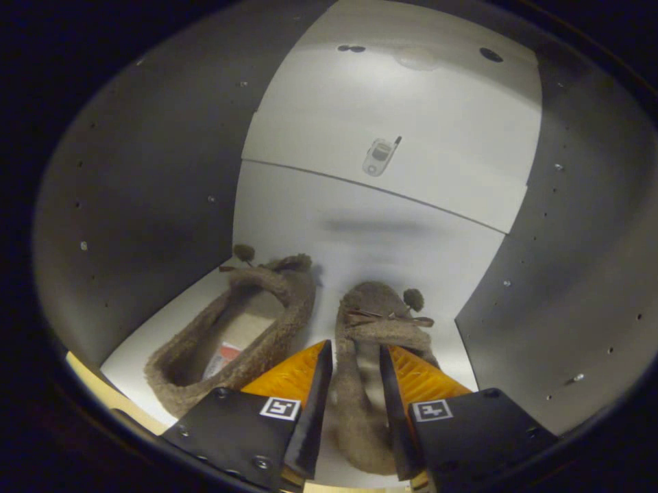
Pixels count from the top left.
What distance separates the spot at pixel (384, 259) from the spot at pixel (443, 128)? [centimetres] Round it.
Around 18 centimetres, point to point.
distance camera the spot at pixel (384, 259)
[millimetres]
Its depth is about 253 millimetres.
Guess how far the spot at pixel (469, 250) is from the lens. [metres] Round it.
About 0.22 metres.
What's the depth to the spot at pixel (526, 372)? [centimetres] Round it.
It's 9 centimetres away.
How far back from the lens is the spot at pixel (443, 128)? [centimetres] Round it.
Roughly 18 centimetres.
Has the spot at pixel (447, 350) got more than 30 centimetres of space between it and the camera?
no
